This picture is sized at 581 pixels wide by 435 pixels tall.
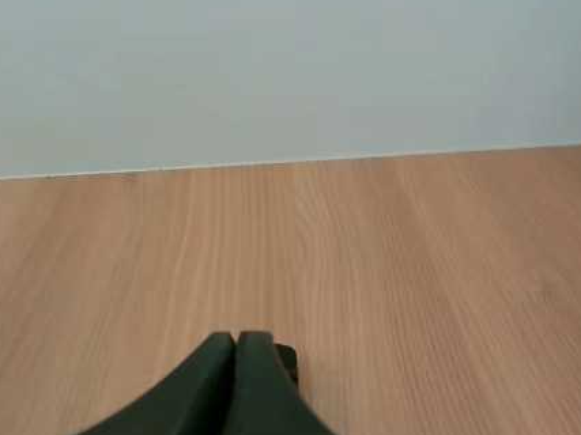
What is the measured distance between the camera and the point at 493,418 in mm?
241

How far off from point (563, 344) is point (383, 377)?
0.098 meters

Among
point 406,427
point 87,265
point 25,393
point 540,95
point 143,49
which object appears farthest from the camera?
point 540,95

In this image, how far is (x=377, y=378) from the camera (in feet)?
0.859

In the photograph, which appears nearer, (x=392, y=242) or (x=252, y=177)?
(x=392, y=242)

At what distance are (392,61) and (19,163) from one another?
0.308 meters

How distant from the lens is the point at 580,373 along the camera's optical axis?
25.8 centimetres

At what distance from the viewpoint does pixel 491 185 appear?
15.69 inches

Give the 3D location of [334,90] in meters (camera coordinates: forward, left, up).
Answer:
(0.403, -0.034, 0.098)

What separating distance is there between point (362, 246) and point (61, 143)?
254 mm

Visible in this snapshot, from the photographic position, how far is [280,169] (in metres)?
0.432

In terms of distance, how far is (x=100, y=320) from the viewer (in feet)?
0.995

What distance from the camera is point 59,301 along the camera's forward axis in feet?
1.041

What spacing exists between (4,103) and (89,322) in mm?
202

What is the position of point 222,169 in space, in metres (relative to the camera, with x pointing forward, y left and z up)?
(0.436, 0.056, 0.040)

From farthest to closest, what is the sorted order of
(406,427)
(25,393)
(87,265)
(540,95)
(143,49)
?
(540,95) > (143,49) > (87,265) > (25,393) > (406,427)

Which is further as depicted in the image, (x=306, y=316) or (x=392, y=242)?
(x=392, y=242)

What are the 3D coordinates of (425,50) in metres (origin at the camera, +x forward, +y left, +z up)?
(0.388, -0.100, 0.124)

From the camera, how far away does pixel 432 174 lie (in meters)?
0.413

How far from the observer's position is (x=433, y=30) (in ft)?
1.244

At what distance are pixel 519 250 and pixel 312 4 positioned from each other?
217 millimetres

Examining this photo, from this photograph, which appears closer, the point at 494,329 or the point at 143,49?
the point at 494,329

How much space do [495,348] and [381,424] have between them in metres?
0.078
